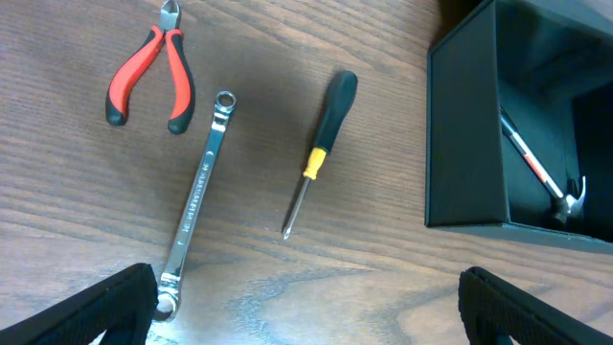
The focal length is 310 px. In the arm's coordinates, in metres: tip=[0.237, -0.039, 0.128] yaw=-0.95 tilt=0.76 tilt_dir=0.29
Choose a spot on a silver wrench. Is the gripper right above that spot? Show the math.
Silver wrench: pixel (169, 287)
Going straight down, the gripper lands at: (249, 265)
Gap right in the picture ≈ -0.052 m
Gap up in the picture ≈ -0.014 m
Picture right, in the arm's axes = (cos(yaw), sin(yaw)) = (cos(-0.95), sin(-0.95)) = (0.582, -0.813)
Picture up, in the arm's axes = (-sin(yaw), cos(yaw)) = (0.813, 0.582)
Move = gap right × picture right + gap up × picture up = -0.052 × (0.582, -0.813) + (-0.014) × (0.813, 0.582) = (-0.042, 0.034) m
Target = tip + move = (0.237, -0.039) + (-0.042, 0.034) = (0.195, -0.005) m
Length of the move = √((-0.042)² + 0.034²) = 0.054 m
Lined up (within 0.02 m)? 0.054 ≥ 0.02, so no
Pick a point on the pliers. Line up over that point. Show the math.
Pliers: pixel (130, 72)
Going straight down, the gripper lands at: (249, 265)
Gap right in the picture ≈ -0.094 m
Gap up in the picture ≈ 0.131 m
Picture right, in the arm's axes = (cos(yaw), sin(yaw)) = (cos(-0.95), sin(-0.95)) = (0.582, -0.813)
Picture up, in the arm's axes = (-sin(yaw), cos(yaw)) = (0.813, 0.582)
Move = gap right × picture right + gap up × picture up = -0.094 × (0.582, -0.813) + 0.131 × (0.813, 0.582) = (0.052, 0.153) m
Target = tip + move = (0.237, -0.039) + (0.052, 0.153) = (0.289, 0.114) m
Length of the move = √(0.052² + 0.153²) = 0.162 m
Lined up already (within 0.02 m)? 0.162 ≥ 0.02, so no
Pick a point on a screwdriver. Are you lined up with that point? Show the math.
Screwdriver: pixel (341, 91)
Going straight down, the gripper lands at: (249, 265)
Gap right in the picture ≈ 0.064 m
Gap up in the picture ≈ 0.139 m
Picture right, in the arm's axes = (cos(yaw), sin(yaw)) = (cos(-0.95), sin(-0.95)) = (0.582, -0.813)
Picture up, in the arm's axes = (-sin(yaw), cos(yaw)) = (0.813, 0.582)
Move = gap right × picture right + gap up × picture up = 0.064 × (0.582, -0.813) + 0.139 × (0.813, 0.582) = (0.150, 0.029) m
Target = tip + move = (0.237, -0.039) + (0.150, 0.029) = (0.387, -0.010) m
Length of the move = √(0.150² + 0.029²) = 0.153 m
Lined up (within 0.02 m)? 0.153 ≥ 0.02, so no
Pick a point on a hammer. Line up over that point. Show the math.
Hammer: pixel (567, 205)
Going straight down, the gripper lands at: (249, 265)
Gap right in the picture ≈ 0.308 m
Gap up in the picture ≈ 0.058 m
Picture right, in the arm's axes = (cos(yaw), sin(yaw)) = (cos(-0.95), sin(-0.95)) = (0.582, -0.813)
Picture up, in the arm's axes = (-sin(yaw), cos(yaw)) = (0.813, 0.582)
Move = gap right × picture right + gap up × picture up = 0.308 × (0.582, -0.813) + 0.058 × (0.813, 0.582) = (0.226, -0.217) m
Target = tip + move = (0.237, -0.039) + (0.226, -0.217) = (0.463, -0.256) m
Length of the move = √(0.226² + (-0.217)²) = 0.313 m
Lined up already (within 0.02 m)? 0.313 ≥ 0.02, so no
